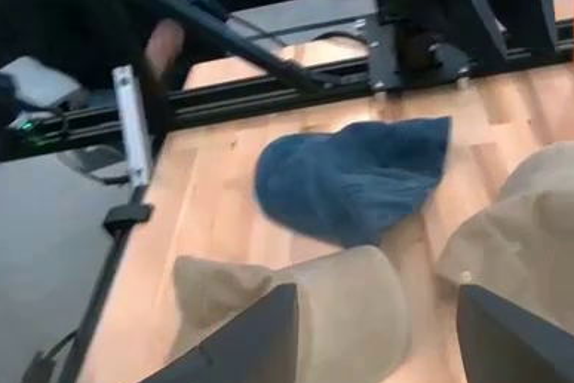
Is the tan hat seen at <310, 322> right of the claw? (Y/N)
N.
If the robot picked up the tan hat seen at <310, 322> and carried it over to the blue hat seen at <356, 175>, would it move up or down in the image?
up
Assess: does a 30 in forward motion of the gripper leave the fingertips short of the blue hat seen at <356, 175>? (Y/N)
N.
